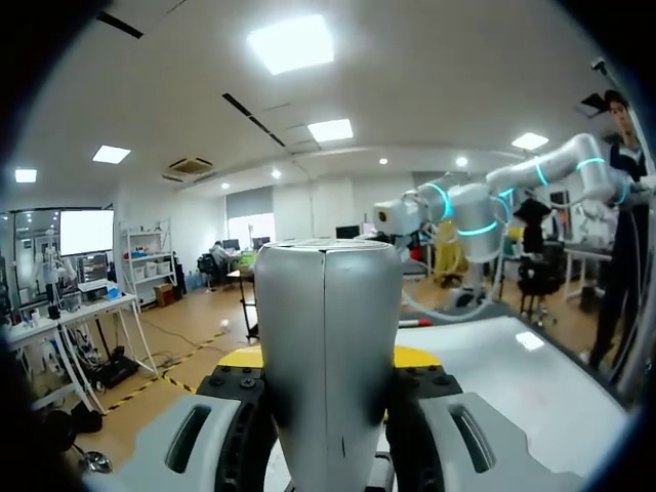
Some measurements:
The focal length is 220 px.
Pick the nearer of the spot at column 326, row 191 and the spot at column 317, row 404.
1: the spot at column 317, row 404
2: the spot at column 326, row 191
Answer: 1
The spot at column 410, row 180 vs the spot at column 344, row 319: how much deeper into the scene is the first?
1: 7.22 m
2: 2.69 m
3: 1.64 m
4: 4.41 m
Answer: 4
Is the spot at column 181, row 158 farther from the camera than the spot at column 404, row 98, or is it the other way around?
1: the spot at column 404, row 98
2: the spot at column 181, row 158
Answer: 2
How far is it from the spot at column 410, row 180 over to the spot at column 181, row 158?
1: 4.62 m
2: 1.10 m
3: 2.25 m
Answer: 1
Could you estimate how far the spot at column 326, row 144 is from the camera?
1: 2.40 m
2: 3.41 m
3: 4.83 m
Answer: 2
